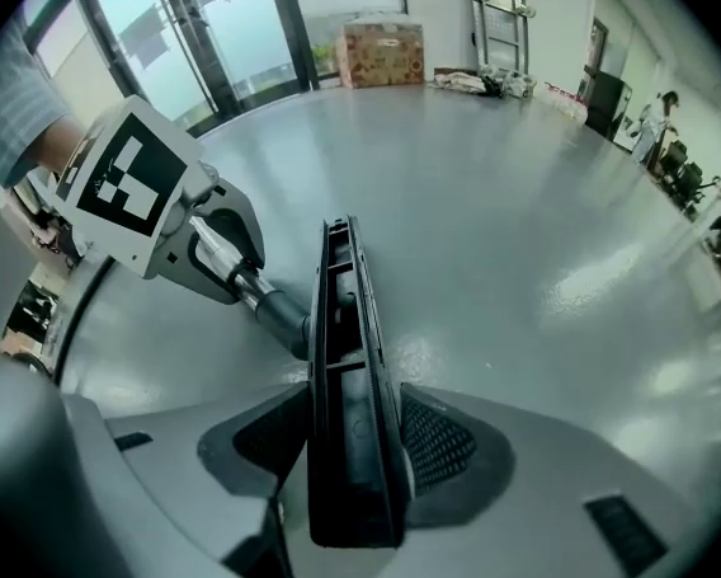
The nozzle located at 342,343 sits 11.6 cm from the camera.
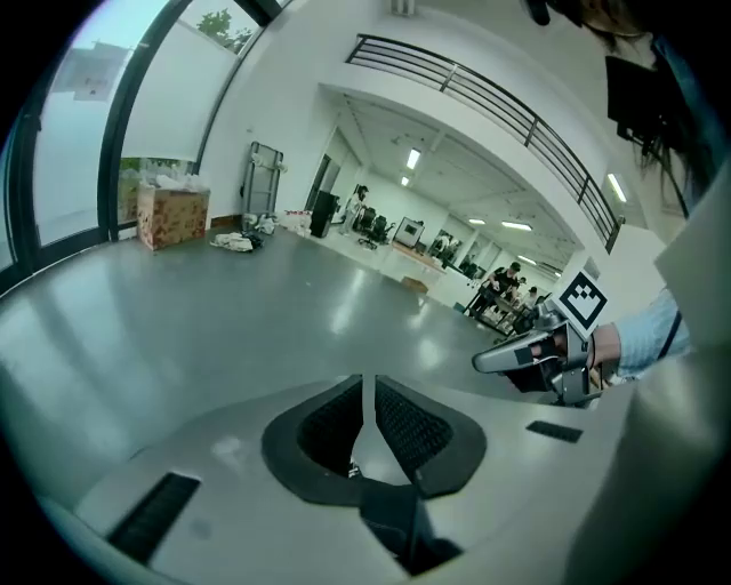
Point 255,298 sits 103.7 cm from the camera.
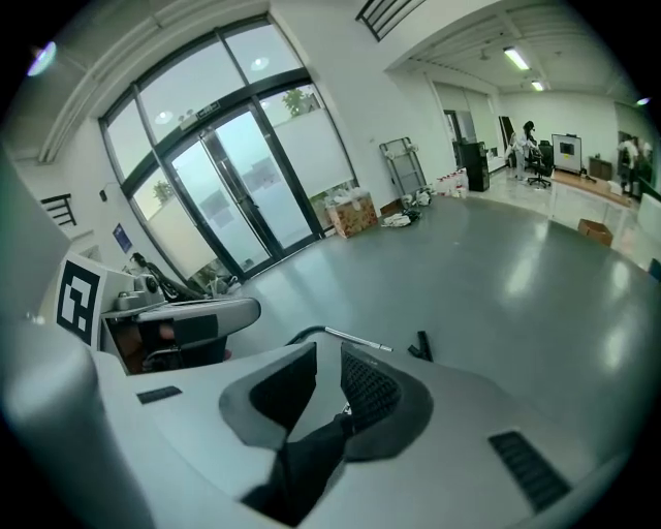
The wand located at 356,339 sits 92.4 cm from the camera.
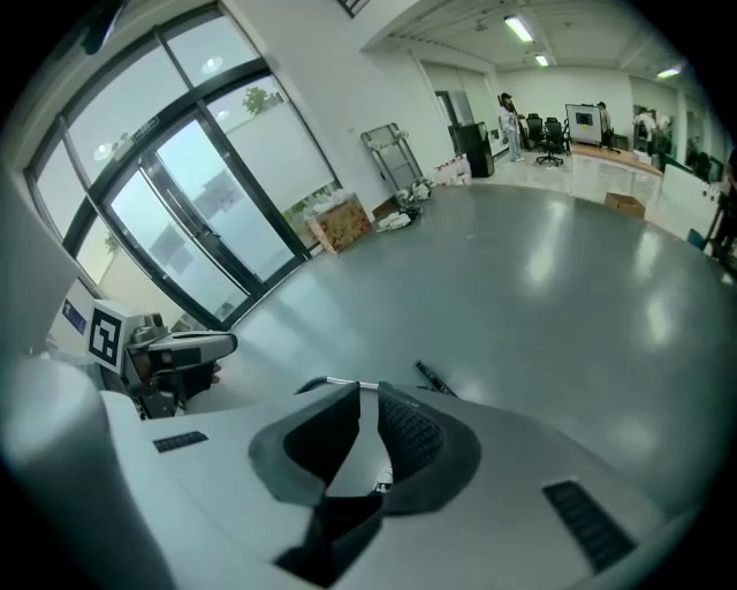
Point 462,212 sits 149.3 cm from the camera.
